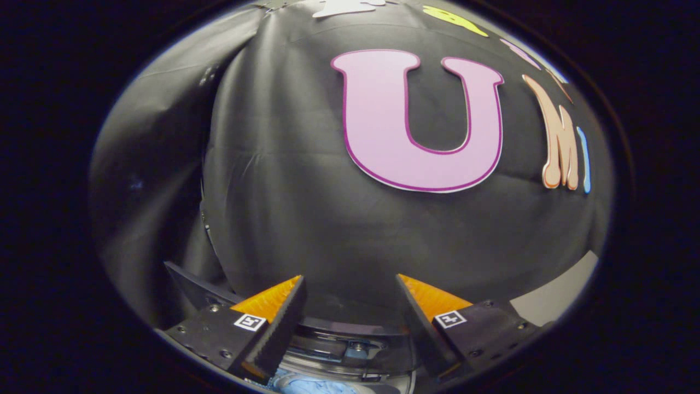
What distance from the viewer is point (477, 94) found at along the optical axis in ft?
0.60

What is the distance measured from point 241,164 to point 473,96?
422 mm

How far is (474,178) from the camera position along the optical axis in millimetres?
239

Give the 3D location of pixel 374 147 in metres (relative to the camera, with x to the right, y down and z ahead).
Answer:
(0.030, -0.099, 0.259)

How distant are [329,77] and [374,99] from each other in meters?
0.10

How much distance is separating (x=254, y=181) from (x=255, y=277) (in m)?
0.23

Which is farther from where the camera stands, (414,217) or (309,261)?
(309,261)

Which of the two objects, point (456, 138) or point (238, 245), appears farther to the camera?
point (238, 245)

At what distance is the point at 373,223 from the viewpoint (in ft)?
0.96

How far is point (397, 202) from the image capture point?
279 mm

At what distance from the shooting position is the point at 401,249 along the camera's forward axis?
0.972ft

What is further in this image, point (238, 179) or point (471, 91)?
point (238, 179)

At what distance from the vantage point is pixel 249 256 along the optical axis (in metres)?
0.30

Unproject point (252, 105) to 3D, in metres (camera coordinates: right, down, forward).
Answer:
(-0.193, -0.211, 0.246)

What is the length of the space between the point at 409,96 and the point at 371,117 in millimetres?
76

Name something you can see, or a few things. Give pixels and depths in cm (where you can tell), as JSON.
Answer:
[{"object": "black cloth wall", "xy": [307, 191], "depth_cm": 29.6}, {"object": "dark flat panel", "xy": [191, 288]}, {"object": "washing machine", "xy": [350, 342]}]

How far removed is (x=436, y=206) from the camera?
10.58 inches

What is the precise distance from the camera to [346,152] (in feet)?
0.90
